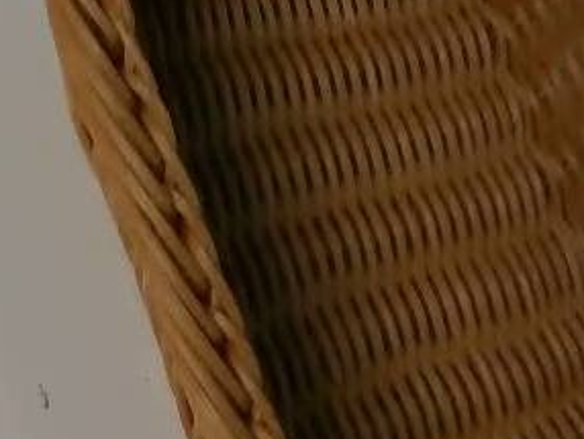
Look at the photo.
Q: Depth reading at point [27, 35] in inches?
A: 13.0
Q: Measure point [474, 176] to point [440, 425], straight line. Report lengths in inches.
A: 3.1
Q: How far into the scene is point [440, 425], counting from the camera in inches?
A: 13.5
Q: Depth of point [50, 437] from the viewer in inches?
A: 11.5
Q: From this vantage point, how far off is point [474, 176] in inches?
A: 14.9
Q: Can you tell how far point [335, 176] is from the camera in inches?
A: 13.9
